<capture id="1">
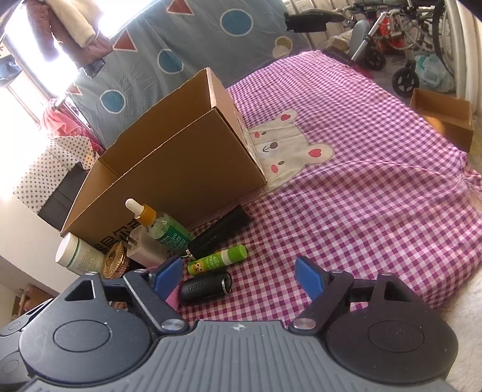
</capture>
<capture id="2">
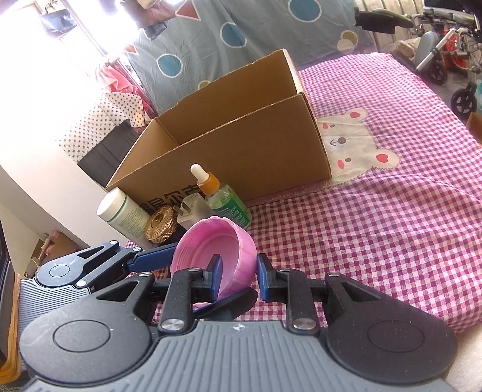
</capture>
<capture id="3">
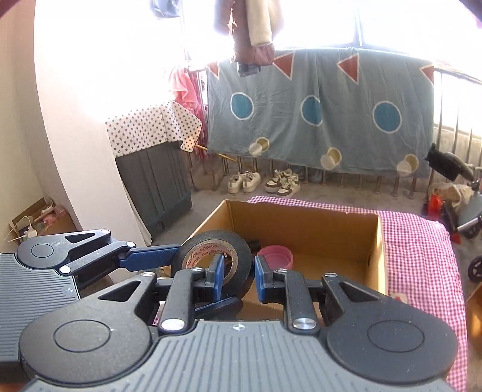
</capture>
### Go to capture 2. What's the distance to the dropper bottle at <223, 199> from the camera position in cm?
Roughly 22.7 cm

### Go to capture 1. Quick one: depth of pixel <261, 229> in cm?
Roughly 21.9 cm

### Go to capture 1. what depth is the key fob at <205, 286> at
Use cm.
Roughly 19.8 cm

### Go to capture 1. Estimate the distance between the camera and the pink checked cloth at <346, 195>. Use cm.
Roughly 19.2 cm

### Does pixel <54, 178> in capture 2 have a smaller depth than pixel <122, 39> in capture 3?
Yes

